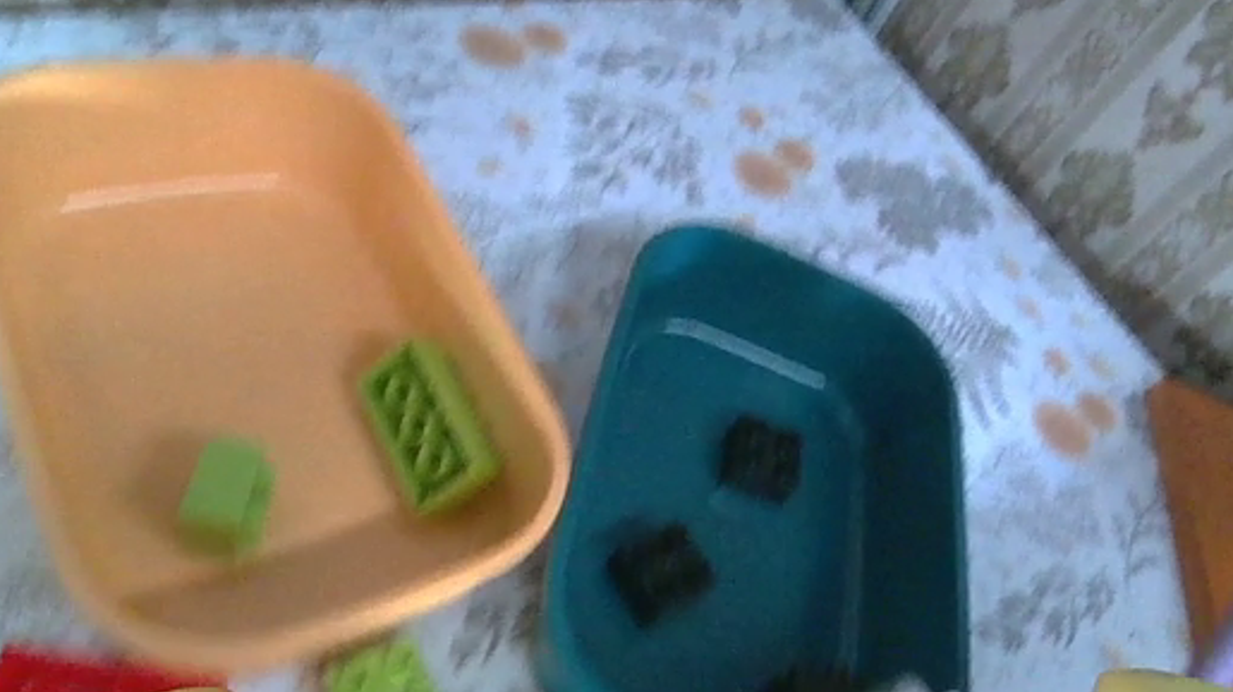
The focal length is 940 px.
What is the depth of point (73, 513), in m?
0.307
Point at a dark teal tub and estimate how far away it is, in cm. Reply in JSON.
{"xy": [843, 575], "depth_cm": 42.9}
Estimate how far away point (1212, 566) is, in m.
0.510
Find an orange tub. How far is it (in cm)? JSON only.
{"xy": [199, 243], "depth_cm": 39.7}
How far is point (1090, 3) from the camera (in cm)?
66.0
